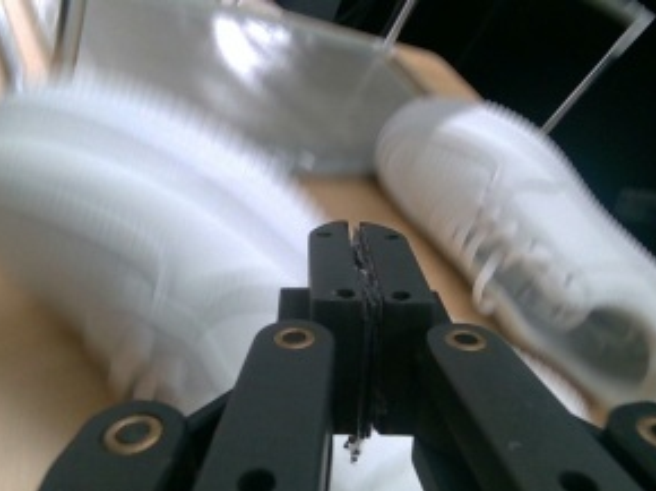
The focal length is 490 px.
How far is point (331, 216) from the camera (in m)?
0.364
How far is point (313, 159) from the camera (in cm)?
39.9
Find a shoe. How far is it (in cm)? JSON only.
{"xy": [582, 299], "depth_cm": 31.0}
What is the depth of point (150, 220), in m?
0.160
